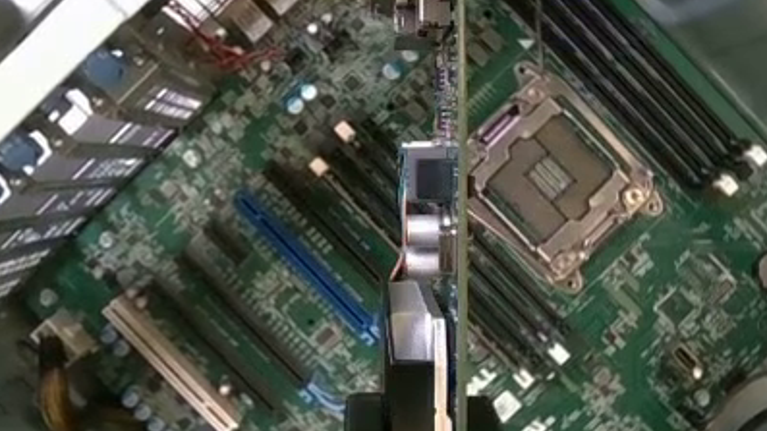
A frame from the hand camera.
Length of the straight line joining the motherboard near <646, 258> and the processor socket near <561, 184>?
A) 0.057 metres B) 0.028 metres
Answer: A
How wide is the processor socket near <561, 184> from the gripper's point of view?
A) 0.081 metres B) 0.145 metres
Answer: A
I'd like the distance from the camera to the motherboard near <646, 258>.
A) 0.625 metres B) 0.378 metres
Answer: B
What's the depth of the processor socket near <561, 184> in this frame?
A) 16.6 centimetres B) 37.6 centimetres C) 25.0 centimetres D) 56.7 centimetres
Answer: B
